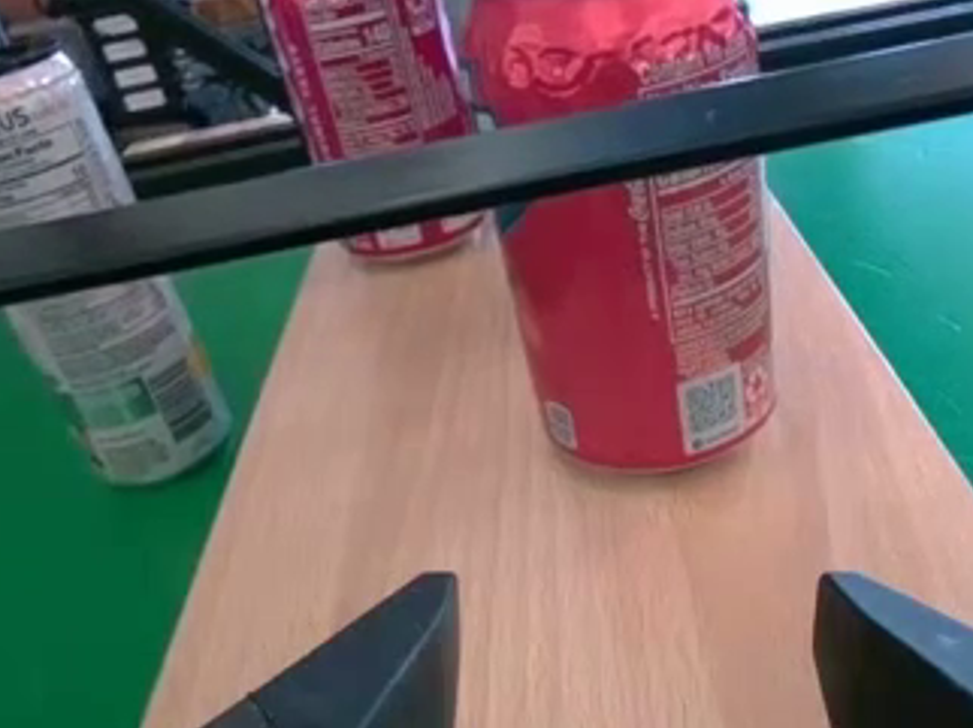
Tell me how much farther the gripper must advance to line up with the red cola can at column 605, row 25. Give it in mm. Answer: 123 millimetres.
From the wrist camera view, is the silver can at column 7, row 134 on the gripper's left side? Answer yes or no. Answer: Yes.
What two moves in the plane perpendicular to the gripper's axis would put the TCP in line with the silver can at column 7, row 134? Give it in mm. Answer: Left by 193 millimetres and up by 46 millimetres.
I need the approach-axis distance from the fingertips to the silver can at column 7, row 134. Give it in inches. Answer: 9.2 inches.
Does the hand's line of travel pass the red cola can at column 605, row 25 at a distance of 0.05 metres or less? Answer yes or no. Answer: No.
